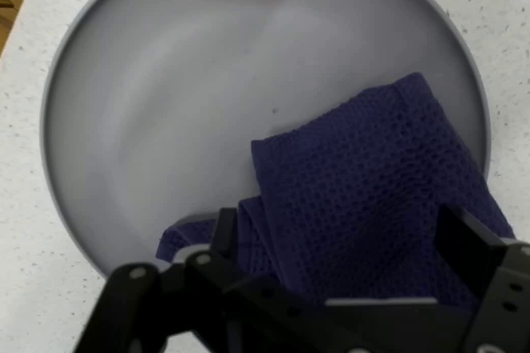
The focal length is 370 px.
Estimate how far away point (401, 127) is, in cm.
17.5
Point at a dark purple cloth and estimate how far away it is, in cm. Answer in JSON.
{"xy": [360, 174], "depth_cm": 17.6}
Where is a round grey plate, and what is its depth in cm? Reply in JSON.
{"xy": [189, 76], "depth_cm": 21.3}
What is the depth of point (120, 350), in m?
0.077
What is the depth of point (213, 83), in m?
0.214
